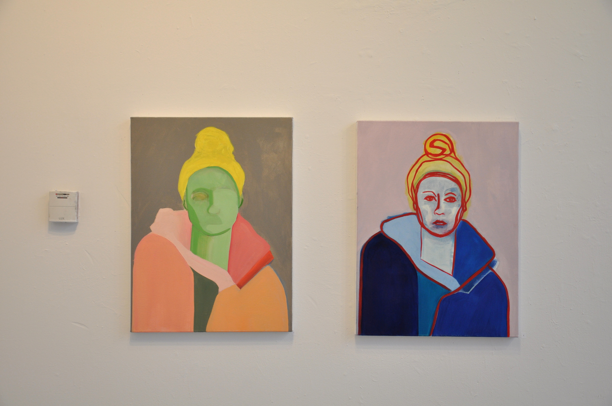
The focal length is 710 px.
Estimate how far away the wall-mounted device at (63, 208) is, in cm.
203.9
